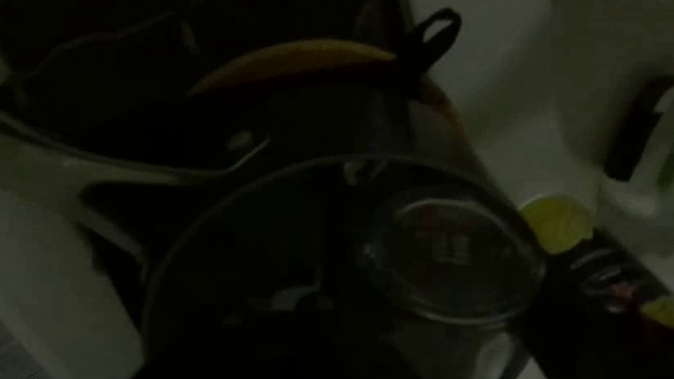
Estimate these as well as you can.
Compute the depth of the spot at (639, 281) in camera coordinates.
Approximately 33.5 centimeters.
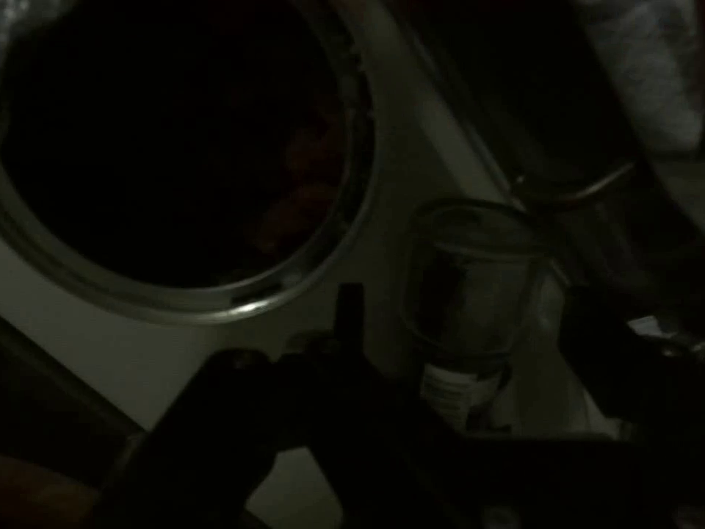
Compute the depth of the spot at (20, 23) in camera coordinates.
Approximately 9.8 centimeters.
